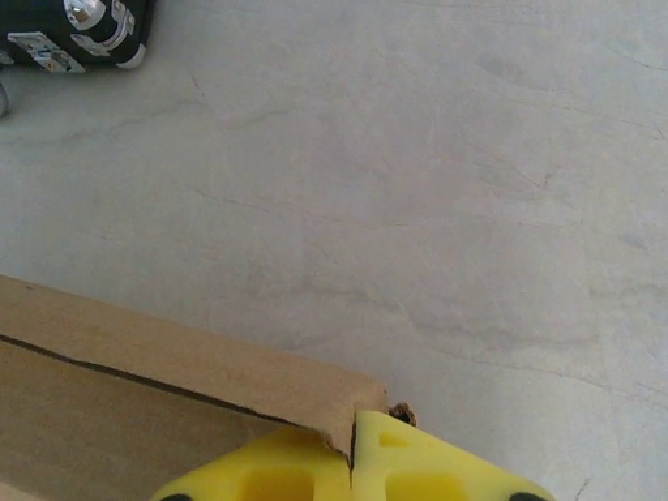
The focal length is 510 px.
Which is the closer of the two, the point at (256, 145) or the point at (47, 409)? Answer in JSON. -> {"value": "point at (47, 409)"}
Estimate the camera's range to the point at (556, 206). (Unit: cm) Answer in JSON. -> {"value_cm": 26.9}
What is the distance between the camera and the point at (309, 124), in cm? Answer in JSON. -> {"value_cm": 31.0}
distance from camera to the point at (485, 129), in cm? Answer in JSON. -> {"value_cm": 28.5}
Compute the depth of the point at (240, 260) in camera coordinates. (Unit: cm) Answer in JSON. -> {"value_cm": 30.1}
What's the depth of the point at (649, 91) in this frame, in cm? Answer in JSON. -> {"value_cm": 27.1}
